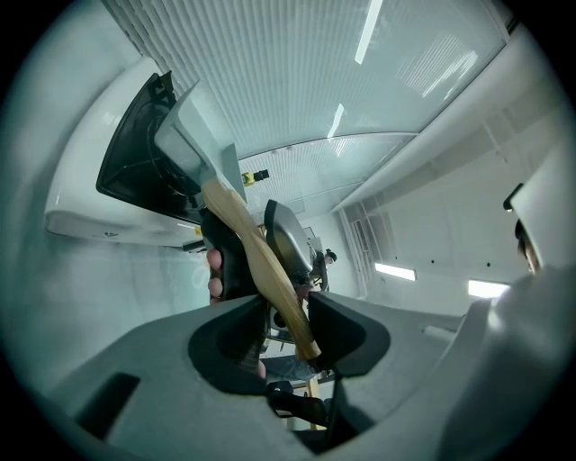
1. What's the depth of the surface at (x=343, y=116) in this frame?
57.7 centimetres from the camera.
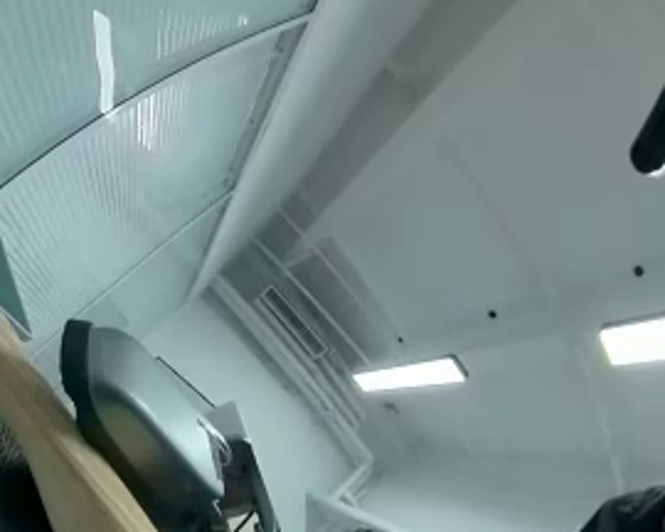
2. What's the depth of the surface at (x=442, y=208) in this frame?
245.8 centimetres from the camera.
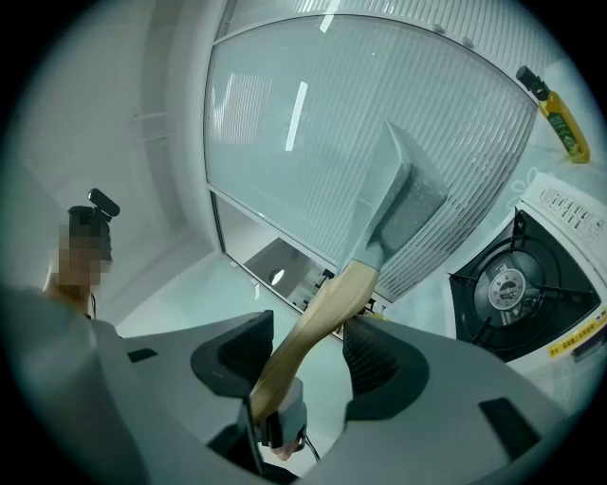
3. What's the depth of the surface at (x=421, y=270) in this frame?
53.2 centimetres from the camera.
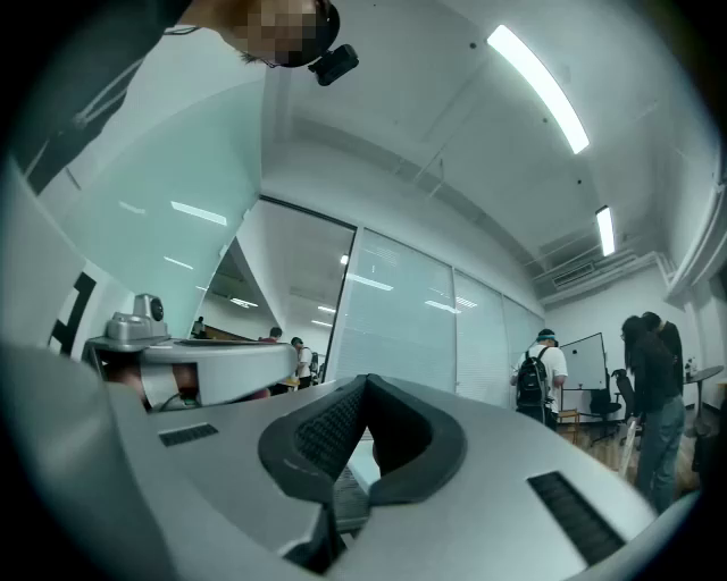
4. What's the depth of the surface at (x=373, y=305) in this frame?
121.2 centimetres from the camera.
